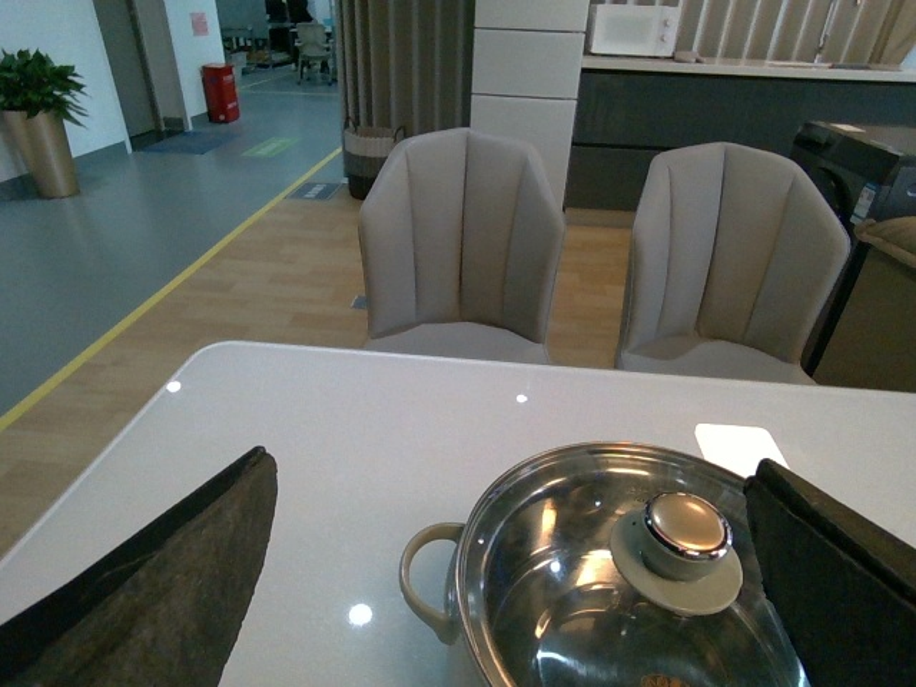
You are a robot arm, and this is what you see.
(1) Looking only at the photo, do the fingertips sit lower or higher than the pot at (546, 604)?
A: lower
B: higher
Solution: B
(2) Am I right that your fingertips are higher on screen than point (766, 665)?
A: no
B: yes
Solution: B
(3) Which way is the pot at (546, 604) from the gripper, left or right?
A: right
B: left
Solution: A
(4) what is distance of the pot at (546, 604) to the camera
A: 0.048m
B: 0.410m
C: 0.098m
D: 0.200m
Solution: B
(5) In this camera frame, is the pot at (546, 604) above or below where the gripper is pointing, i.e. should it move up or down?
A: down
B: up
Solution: A
